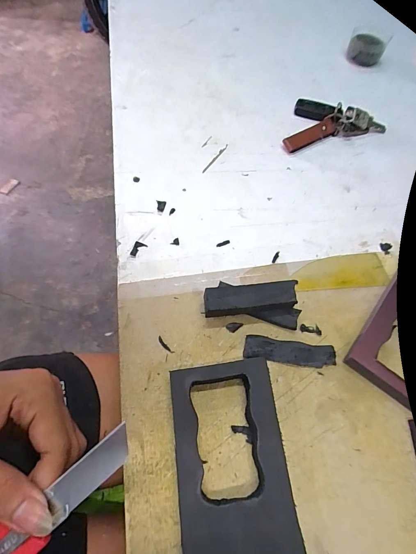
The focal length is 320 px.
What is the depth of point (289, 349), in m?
0.28
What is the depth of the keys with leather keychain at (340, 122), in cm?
43.1
